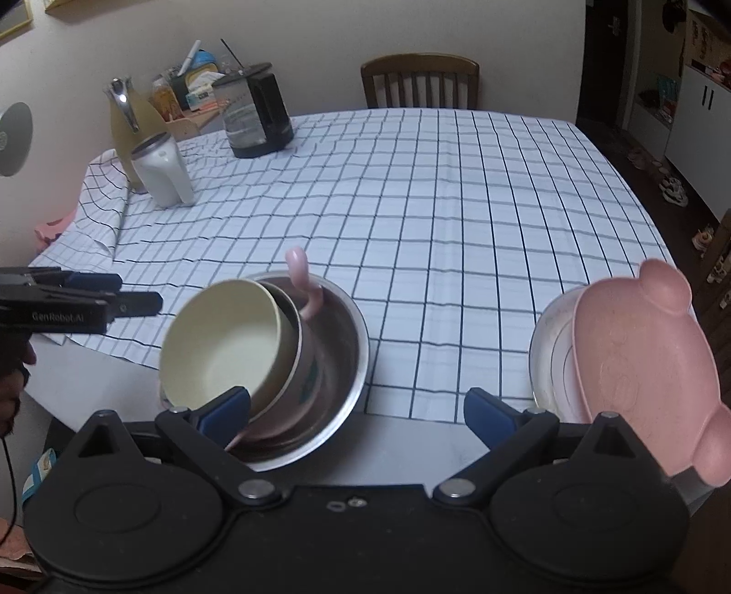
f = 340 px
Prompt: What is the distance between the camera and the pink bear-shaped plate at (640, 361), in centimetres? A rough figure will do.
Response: Roughly 23 centimetres

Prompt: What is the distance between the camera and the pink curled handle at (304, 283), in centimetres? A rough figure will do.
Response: Roughly 27 centimetres

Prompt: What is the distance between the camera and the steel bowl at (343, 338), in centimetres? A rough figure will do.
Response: Roughly 28 centimetres

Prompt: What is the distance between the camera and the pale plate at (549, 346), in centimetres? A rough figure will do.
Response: Roughly 26 centimetres

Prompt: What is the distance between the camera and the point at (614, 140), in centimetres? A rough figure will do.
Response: Roughly 198 centimetres

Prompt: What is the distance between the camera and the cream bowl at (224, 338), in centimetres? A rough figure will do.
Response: Roughly 27 centimetres

